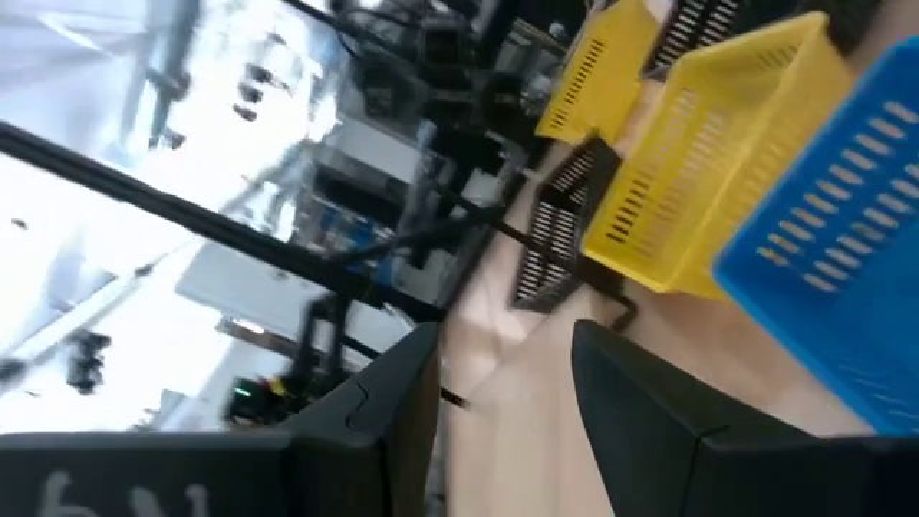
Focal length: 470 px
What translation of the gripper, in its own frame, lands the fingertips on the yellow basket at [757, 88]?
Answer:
right 17.1 cm, up 5.5 cm, forward 20.7 cm
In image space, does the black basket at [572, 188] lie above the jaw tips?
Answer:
yes
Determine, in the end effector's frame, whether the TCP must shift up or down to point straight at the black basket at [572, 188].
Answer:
down
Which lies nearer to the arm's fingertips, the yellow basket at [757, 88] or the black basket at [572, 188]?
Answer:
yellow basket
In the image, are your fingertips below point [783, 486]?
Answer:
no
